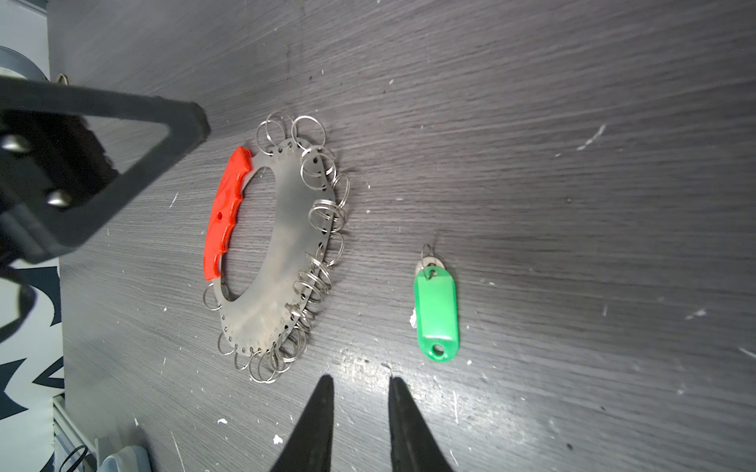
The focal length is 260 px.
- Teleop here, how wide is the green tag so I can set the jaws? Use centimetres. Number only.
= 2.2
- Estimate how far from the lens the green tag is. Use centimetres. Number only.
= 14.3
